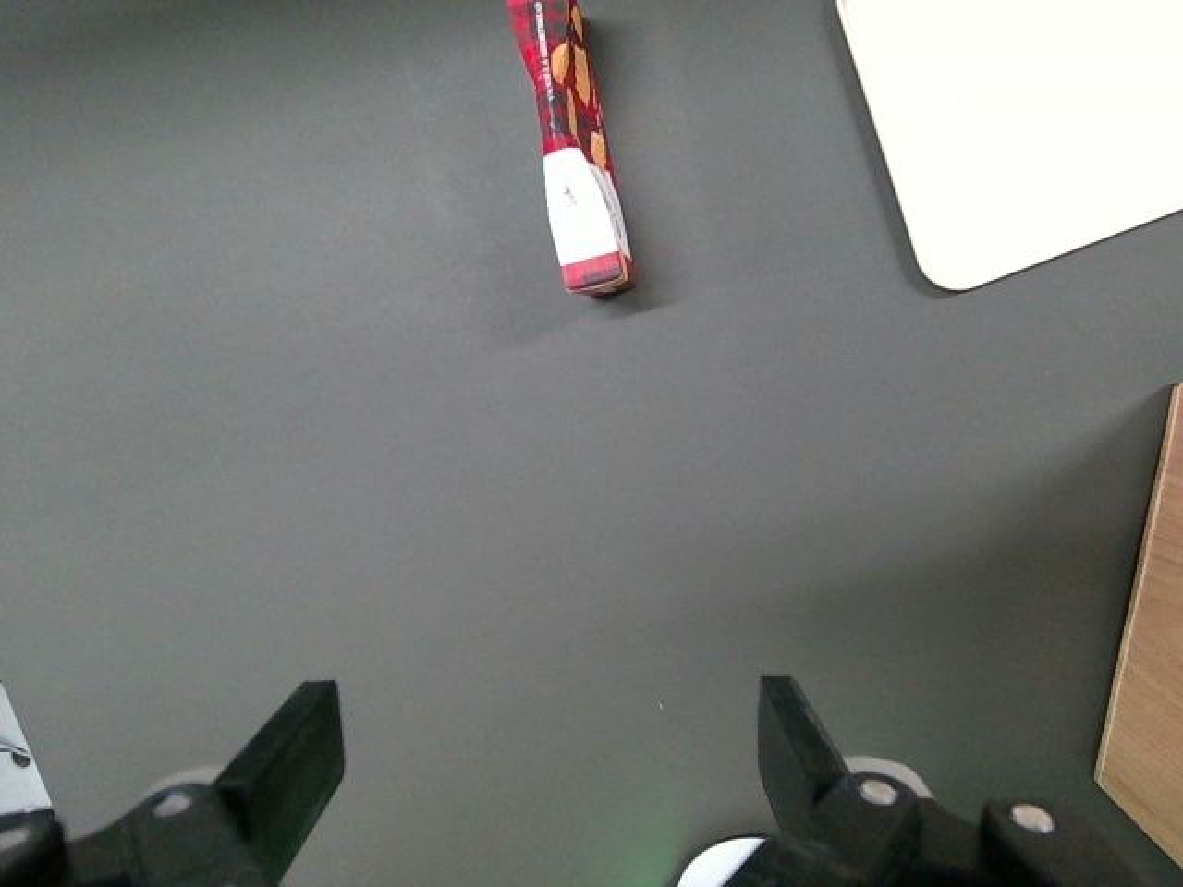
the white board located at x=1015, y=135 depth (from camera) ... 55 centimetres.
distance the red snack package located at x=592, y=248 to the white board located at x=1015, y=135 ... 35 centimetres.
